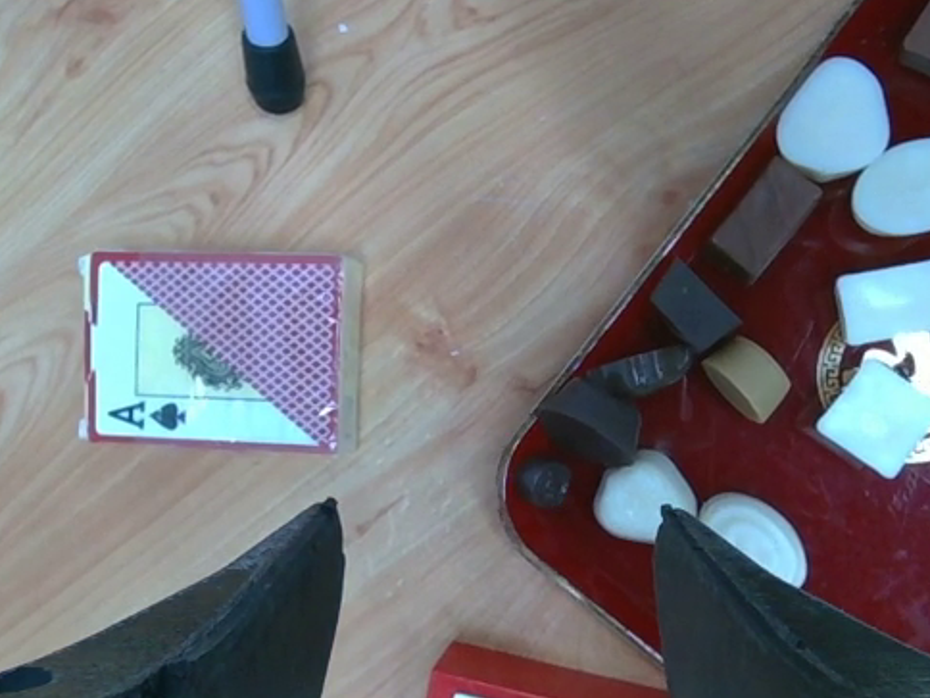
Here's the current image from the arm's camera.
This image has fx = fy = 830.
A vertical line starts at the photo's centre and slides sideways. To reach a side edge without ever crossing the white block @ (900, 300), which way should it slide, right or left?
Left.
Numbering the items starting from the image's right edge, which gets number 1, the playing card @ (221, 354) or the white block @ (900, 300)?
The white block.
